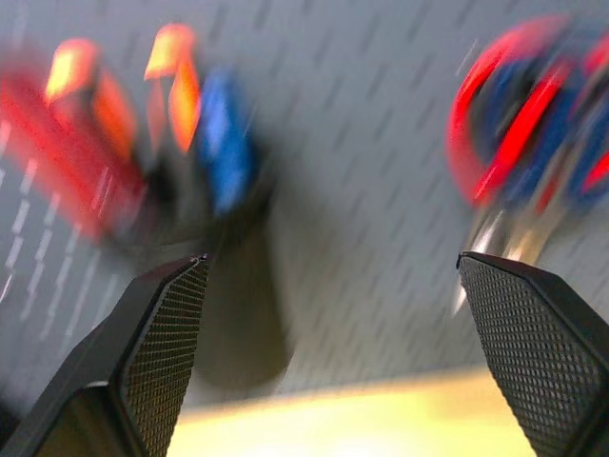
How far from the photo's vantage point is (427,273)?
271 millimetres

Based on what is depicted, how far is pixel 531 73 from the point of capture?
0.580ft

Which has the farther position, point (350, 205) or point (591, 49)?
point (350, 205)

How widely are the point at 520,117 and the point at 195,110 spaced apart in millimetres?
158

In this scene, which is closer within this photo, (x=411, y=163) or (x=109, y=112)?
(x=109, y=112)

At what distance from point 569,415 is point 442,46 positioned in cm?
17.4

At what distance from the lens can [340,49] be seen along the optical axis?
187 millimetres

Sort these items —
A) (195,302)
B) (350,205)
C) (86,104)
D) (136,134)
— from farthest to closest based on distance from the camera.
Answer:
1. (350,205)
2. (136,134)
3. (86,104)
4. (195,302)

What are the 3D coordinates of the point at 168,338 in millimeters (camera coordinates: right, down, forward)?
(-27, 22, 76)

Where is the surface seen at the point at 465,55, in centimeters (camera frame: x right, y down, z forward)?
(8.1, -8.8, 18.7)

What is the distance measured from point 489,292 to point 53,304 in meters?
0.316

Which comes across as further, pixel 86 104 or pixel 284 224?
pixel 284 224

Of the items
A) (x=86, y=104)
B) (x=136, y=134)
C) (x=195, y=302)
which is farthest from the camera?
(x=136, y=134)

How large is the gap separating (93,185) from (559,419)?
0.197 metres

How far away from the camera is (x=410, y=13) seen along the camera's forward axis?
177 mm

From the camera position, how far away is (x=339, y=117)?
0.676ft

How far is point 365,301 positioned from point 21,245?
0.815ft

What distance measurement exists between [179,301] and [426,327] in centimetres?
26.5

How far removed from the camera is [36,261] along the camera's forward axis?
0.868ft

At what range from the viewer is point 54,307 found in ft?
0.959

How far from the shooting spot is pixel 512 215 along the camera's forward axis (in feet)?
0.755

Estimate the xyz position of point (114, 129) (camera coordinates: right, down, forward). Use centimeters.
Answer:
(-9.0, -4.8, 17.7)

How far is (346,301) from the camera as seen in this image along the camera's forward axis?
28.9 centimetres
